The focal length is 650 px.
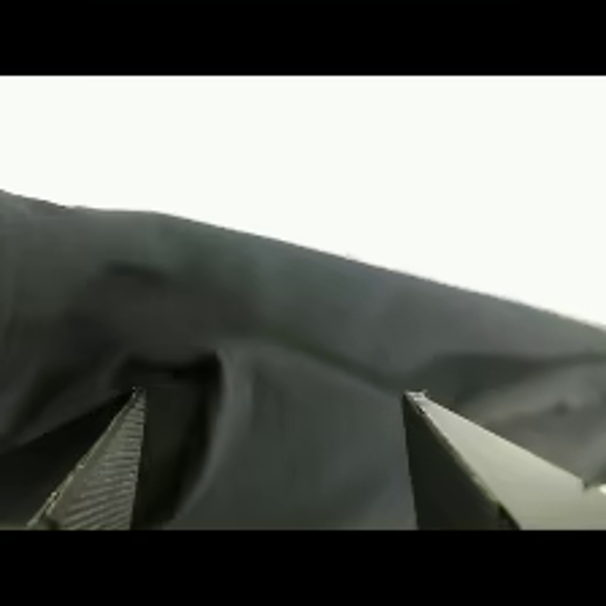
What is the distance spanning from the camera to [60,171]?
17.6 centimetres

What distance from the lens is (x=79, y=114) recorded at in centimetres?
17.6

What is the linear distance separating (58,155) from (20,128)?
0.038 ft

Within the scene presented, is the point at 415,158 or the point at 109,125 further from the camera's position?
the point at 415,158

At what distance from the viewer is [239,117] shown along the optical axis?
212 mm

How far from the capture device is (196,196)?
20.7 centimetres

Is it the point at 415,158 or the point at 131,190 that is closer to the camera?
the point at 131,190

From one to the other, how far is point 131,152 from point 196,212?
0.030 metres

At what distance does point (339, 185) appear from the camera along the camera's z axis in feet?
0.820

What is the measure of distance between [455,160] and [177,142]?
14.8cm

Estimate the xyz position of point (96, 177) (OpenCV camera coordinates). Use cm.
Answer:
(-5.3, -3.8, 18.3)

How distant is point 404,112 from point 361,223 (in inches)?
1.94

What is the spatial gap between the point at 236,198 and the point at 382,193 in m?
0.076

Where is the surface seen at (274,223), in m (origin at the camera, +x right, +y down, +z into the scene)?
(-0.003, -0.032, 0.232)

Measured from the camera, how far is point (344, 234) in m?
0.257

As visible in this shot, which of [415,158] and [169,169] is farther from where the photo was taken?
[415,158]

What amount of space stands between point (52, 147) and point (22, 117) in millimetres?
10

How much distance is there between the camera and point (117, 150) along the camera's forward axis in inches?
7.30

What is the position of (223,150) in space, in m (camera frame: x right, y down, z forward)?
(-0.019, -0.053, 0.210)

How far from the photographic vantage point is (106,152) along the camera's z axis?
184 millimetres

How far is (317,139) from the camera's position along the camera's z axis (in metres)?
0.237
